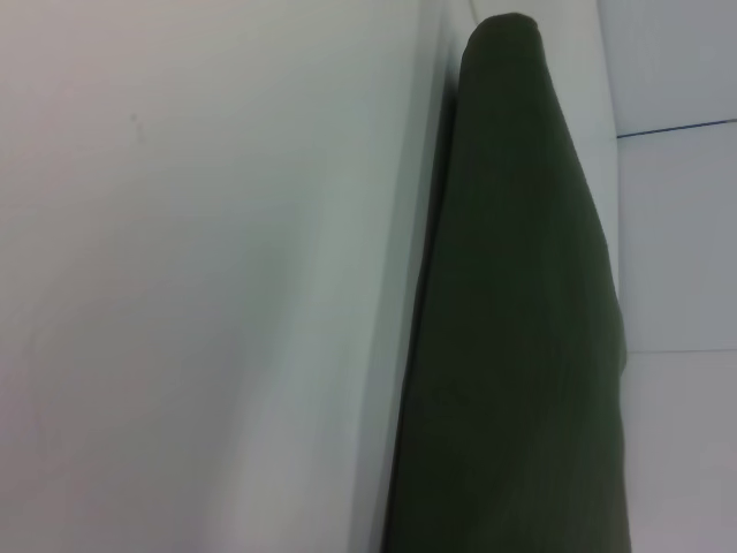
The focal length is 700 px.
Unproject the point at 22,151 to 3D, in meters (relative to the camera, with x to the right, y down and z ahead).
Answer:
(-0.049, -0.019, 0.102)

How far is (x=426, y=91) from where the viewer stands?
0.911 feet

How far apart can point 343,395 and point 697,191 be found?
3.256 feet

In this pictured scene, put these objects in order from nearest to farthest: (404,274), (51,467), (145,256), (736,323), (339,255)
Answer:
1. (51,467)
2. (145,256)
3. (339,255)
4. (404,274)
5. (736,323)

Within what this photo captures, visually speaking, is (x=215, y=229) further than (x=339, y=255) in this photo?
No

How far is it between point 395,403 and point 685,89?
992mm

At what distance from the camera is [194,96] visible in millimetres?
141

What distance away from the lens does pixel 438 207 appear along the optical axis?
278 mm

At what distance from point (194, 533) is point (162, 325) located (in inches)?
1.58

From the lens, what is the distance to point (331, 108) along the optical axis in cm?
19.8

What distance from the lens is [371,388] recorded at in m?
0.210

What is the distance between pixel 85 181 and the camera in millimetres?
114

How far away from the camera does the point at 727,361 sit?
0.888 meters

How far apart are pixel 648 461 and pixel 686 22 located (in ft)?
1.912

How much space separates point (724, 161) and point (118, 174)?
1101 millimetres

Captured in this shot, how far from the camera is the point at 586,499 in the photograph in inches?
8.34

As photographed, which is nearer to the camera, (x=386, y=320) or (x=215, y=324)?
(x=215, y=324)

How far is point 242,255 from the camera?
15.3 centimetres

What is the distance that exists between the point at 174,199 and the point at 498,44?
0.586 ft

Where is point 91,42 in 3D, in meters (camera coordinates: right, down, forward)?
(-0.044, -0.039, 0.117)

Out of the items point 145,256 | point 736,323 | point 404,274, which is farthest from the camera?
point 736,323

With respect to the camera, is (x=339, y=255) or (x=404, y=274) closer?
(x=339, y=255)

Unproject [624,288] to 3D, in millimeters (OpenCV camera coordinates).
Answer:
(372, 11, 996)
